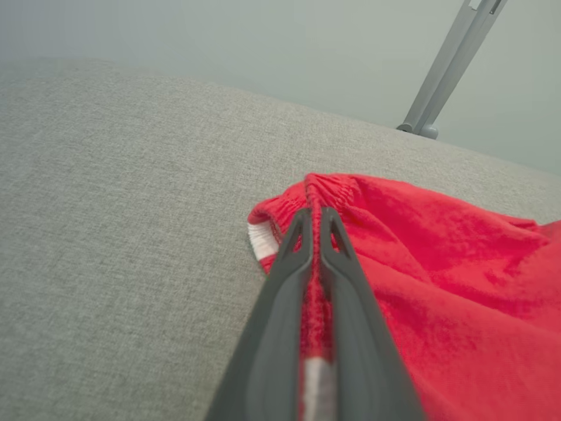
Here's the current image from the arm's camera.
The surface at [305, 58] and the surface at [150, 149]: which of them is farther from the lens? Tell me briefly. Probably the surface at [305, 58].
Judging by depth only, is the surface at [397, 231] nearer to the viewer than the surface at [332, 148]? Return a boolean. True
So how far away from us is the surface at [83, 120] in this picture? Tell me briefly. Roughly 0.201 m from the viewpoint.
